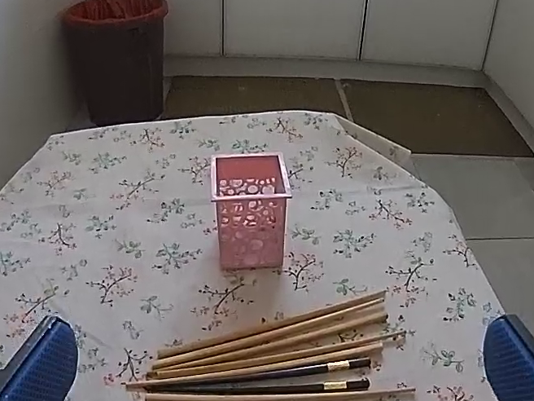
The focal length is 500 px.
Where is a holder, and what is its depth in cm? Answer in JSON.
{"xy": [251, 213], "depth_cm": 48.9}
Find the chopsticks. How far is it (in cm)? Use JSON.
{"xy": [284, 376], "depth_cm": 42.7}
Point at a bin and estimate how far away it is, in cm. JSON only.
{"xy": [115, 58], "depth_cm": 111.6}
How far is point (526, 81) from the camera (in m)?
1.215
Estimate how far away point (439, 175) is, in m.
1.152
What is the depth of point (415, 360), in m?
0.445
